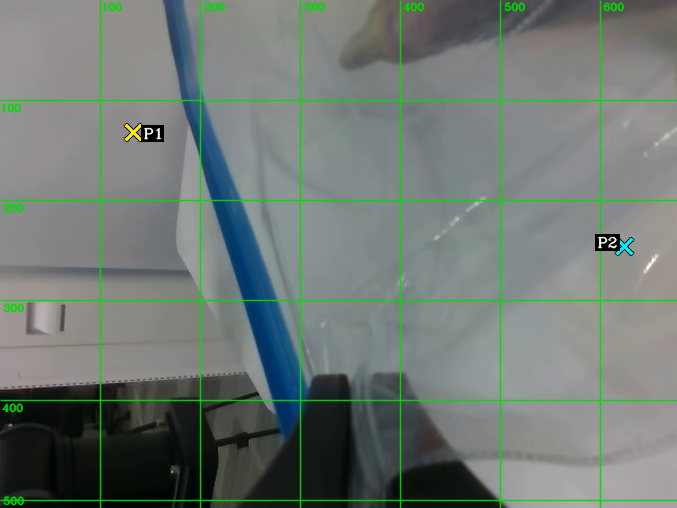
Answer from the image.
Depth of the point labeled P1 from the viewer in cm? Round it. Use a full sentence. Judging by eye, the point labeled P1 is 82 cm from the camera.
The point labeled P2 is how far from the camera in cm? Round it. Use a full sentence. From where the picture was taken, the point labeled P2 is about 26 cm away.
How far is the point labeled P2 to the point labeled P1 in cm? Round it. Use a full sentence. In the real scene, the point labeled P2 and the point labeled P1 are separated by 69 cm, point to point.
